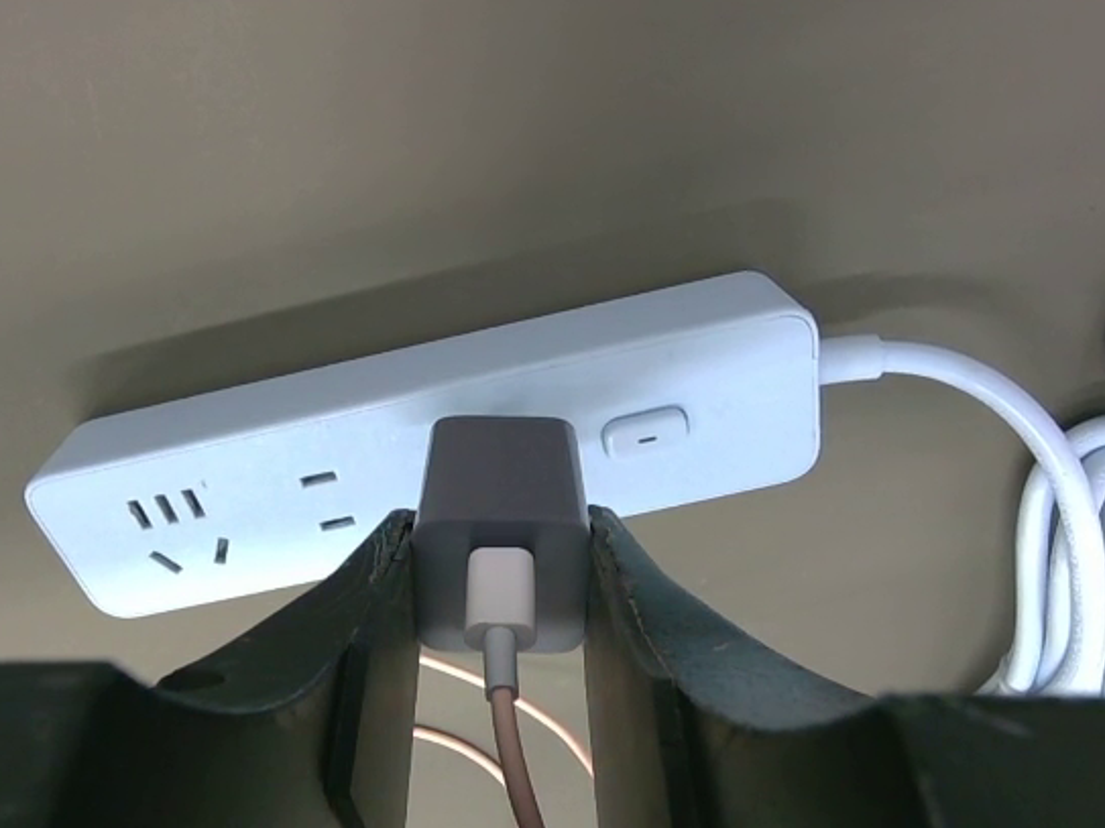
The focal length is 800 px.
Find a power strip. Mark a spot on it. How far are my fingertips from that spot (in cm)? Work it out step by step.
Where the fingertips would meet: pixel (501, 528), depth ~ 14.9 cm
Power strip: pixel (239, 491), depth ~ 17.5 cm
Ahead = object depth - fingertip depth = 17.5 - 14.9 = 2.6 cm
Right of the fingertips ~ -5.8 cm
Down from the fingertips ~ -0.5 cm
Straight-line distance = sqrt(ahead**2 + right**2 + down**2) = sqrt(2.6**2 + (-5.8)**2 + (-0.5)**2) = 6.4 cm
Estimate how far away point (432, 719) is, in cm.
25.7
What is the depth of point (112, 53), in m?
0.152
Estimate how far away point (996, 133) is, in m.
0.167
